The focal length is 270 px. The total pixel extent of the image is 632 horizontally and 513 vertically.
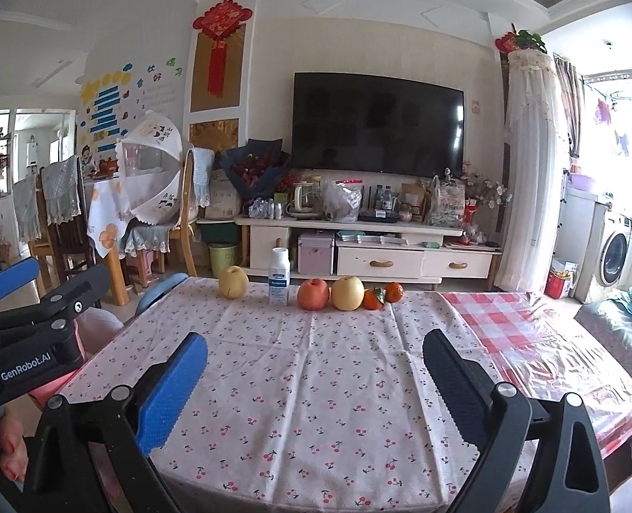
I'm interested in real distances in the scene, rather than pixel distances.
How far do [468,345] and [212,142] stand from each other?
1.997m

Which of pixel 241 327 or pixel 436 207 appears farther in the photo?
pixel 436 207

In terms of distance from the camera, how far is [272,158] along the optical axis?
67.58 inches

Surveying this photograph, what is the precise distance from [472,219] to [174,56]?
2.693 m

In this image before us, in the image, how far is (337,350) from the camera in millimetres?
495

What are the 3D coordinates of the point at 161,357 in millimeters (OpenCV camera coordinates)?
(-290, 189, 429)

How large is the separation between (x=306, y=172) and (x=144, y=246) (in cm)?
120.8

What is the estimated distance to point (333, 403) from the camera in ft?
1.206

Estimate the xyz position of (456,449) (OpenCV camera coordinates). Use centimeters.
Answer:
(19.0, 26.1, 26.5)

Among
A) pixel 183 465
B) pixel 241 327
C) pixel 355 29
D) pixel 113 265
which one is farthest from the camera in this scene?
pixel 355 29

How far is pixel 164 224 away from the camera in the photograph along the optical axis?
1.542 metres

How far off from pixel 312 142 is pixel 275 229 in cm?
65.3

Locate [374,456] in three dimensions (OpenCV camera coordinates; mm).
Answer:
(73, 254, 273)

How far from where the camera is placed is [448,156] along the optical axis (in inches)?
66.68

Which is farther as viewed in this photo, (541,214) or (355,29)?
(355,29)

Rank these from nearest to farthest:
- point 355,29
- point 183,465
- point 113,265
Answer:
point 183,465 < point 113,265 < point 355,29

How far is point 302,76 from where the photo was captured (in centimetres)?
158.6

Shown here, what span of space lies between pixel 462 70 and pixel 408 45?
45.4cm

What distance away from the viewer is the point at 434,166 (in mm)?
1728

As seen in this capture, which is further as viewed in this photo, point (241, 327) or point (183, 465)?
point (241, 327)

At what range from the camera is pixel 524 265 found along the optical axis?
1.473m

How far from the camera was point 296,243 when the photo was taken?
68.61 inches

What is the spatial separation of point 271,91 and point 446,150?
1.315 metres
